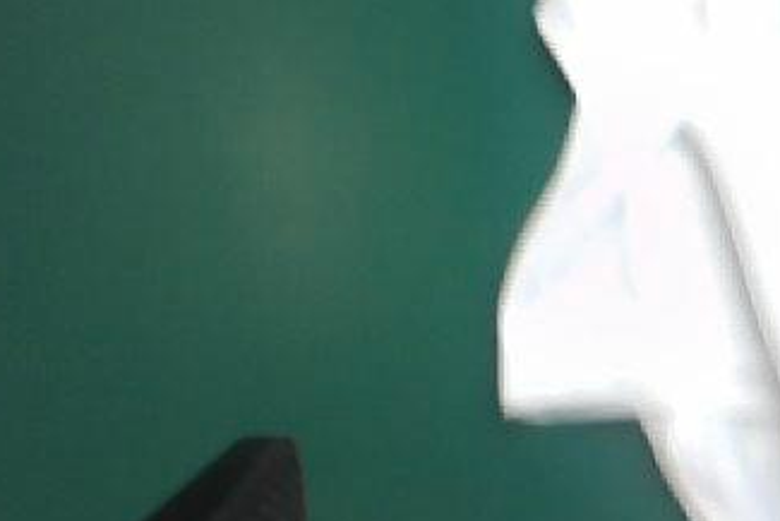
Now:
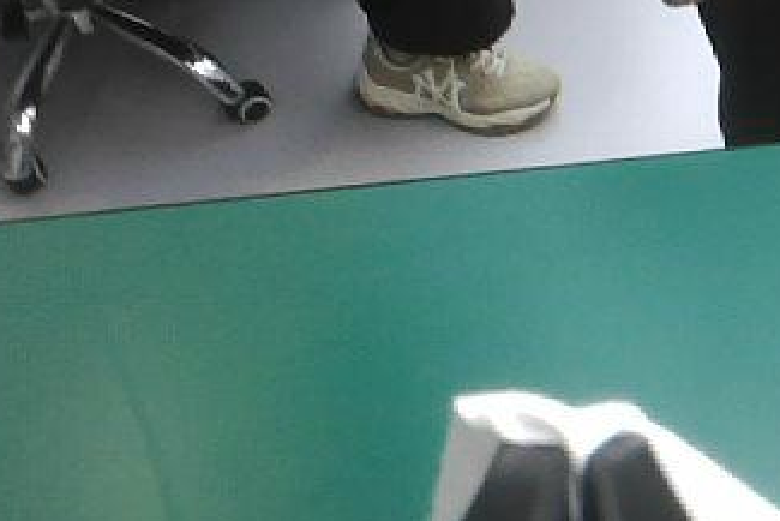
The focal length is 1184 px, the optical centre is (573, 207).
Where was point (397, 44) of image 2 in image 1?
out of view
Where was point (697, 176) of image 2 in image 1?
out of view
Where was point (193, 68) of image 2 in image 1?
out of view
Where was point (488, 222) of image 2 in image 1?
out of view
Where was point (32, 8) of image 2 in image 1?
out of view
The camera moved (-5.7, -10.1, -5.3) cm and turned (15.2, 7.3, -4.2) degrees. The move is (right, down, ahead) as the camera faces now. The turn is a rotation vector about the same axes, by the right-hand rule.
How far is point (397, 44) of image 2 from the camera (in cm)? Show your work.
Match in image 1: out of view, so can't triangulate
Estimated depth ≈ 150.1 cm
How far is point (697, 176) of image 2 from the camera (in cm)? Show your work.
Match in image 1: out of view, so can't triangulate
Estimated depth ≈ 59.1 cm
